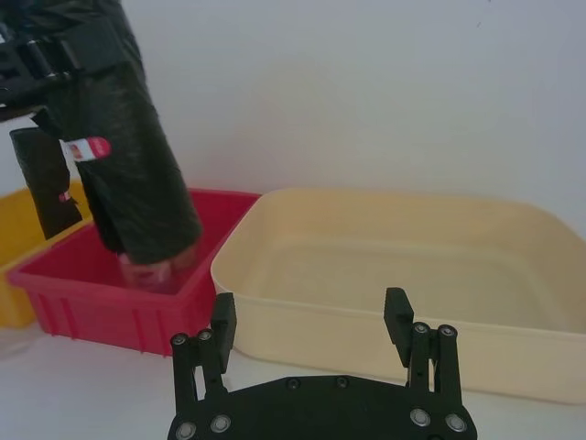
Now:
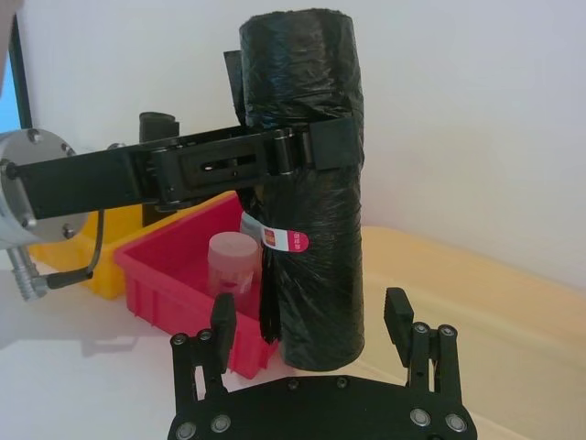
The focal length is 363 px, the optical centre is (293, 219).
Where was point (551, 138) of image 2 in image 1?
[414, 72]
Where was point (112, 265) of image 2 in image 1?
[10, 288]
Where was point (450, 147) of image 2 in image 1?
[332, 100]
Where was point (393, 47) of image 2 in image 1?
[256, 16]
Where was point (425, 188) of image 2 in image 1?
[322, 144]
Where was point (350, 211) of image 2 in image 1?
moved
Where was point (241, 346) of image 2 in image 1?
[165, 327]
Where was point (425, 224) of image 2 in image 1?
[331, 178]
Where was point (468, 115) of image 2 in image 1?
[340, 66]
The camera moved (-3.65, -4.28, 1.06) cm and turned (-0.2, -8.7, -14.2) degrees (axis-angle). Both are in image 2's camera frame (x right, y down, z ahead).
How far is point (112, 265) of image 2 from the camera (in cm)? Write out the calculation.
In image 1: (10, 288)
Lens distortion: small
Without the rotation = (10, 288) rotated by (0.2, 8.7, 14.2) degrees = (83, 222)
Parallax in y = 222 - 265 = -43 px
Pixels from centre = 222 - 219 = 3 px
Depth = (focal length * move down - pixels from centre * move ahead) / parallax = (363 * (-4.28) - 3 * 1.06) / (-43) = (-1553.64 - 3.18) / (-43) = -1556.82 / (-43) = 36.2 cm
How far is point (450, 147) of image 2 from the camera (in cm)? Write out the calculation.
In image 1: (332, 100)
Lens distortion: small
Without the rotation = (332, 100) rotated by (0.2, 8.7, 14.2) degrees = (418, 115)
Parallax in x = 418 - 450 = -32 px
Pixels from centre = 418 - 293 = 125 px
Depth = (focal length * move right - pixels from centre * move ahead) / parallax = (363 * (-3.65) - 125 * 1.06) / (-32) = (-1324.95 - 132.5) / (-32) = -1457.45 / (-32) = 45.5 cm
